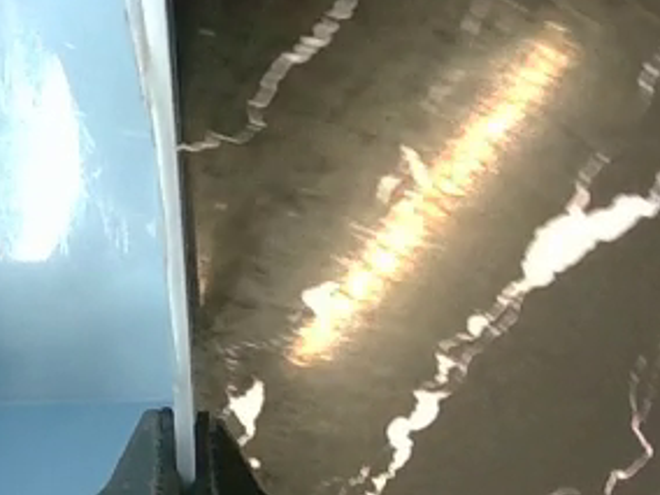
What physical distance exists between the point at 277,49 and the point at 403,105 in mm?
26

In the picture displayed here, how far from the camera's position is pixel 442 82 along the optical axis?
173mm

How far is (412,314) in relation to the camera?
20.1 centimetres

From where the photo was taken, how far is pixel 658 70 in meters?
0.176

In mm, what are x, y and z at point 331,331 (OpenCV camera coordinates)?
(0, 19, 201)

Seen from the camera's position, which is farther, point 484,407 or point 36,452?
point 484,407

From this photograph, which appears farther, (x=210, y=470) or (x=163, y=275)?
(x=163, y=275)

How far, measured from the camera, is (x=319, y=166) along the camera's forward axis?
179mm

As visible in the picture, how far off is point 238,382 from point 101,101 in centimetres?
7.5

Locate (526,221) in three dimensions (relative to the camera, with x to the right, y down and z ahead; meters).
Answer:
(0.039, -0.005, 0.190)

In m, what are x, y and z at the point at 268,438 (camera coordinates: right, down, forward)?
(-0.015, 0.046, 0.217)

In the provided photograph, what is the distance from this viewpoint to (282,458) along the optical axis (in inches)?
8.71

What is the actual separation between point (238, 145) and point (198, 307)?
0.128 ft

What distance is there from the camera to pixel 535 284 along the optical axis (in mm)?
199

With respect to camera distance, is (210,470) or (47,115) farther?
(47,115)

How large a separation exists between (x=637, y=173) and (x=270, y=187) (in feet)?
0.232

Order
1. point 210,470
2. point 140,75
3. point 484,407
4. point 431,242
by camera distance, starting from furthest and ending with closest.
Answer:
point 484,407
point 431,242
point 140,75
point 210,470

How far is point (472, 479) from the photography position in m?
0.230

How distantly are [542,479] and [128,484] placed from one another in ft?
0.490

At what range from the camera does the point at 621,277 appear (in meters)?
0.200

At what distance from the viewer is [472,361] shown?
209mm

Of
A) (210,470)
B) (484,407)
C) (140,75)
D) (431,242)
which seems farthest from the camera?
(484,407)

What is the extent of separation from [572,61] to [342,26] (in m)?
0.042
